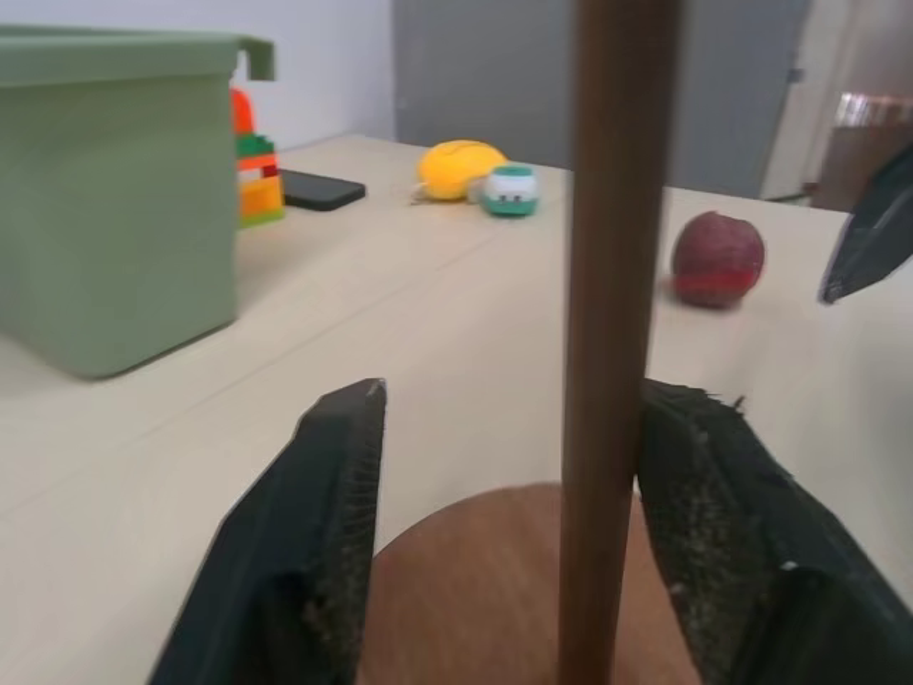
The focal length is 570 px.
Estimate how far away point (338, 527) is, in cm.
6.5
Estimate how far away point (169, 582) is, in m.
0.180
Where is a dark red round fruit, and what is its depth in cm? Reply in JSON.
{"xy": [718, 256], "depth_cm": 32.5}
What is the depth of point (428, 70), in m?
0.799
